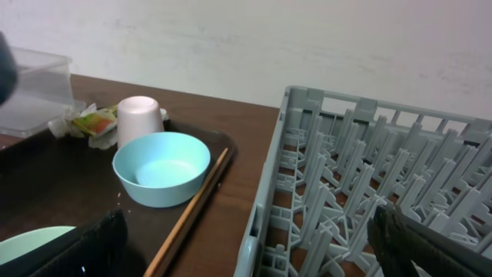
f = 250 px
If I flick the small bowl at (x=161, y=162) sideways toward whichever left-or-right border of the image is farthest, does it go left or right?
right

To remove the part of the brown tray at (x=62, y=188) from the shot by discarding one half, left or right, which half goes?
left

